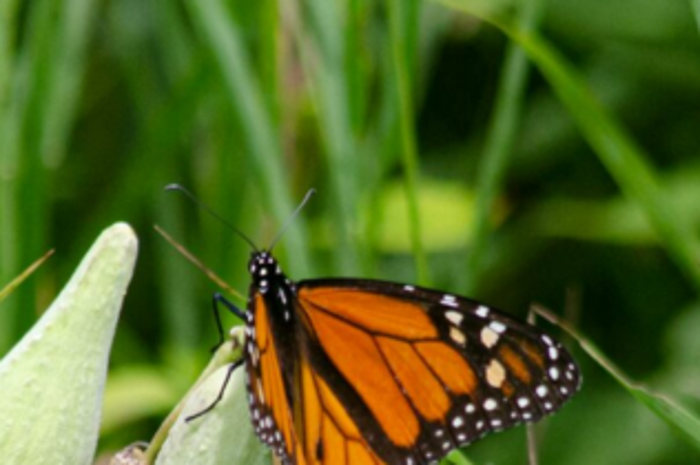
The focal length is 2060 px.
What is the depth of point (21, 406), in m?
0.362
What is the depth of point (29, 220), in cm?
55.6
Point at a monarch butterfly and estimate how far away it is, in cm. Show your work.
Pixel: (377, 390)
Edge pixels: (249, 408), (577, 368)
Size in pixels = √((577 − 249)² + (408 − 368)²) = 330 px
Real size ≈ 7.3 cm
Distance from the camera = focal length × real size / size in pixels = 2060 × 7.3 / 330 = 45.6 cm
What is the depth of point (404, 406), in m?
0.452
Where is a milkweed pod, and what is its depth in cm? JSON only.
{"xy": [16, 437], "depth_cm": 36.1}
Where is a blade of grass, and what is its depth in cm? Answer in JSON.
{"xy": [625, 164], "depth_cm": 48.0}
